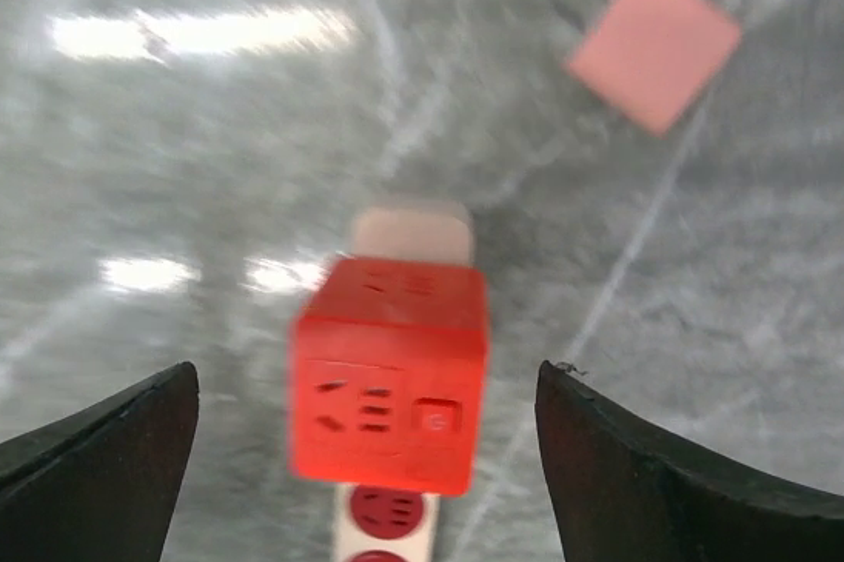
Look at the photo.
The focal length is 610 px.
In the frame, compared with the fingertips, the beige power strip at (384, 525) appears lower.
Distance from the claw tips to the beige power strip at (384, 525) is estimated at 6.1 in.
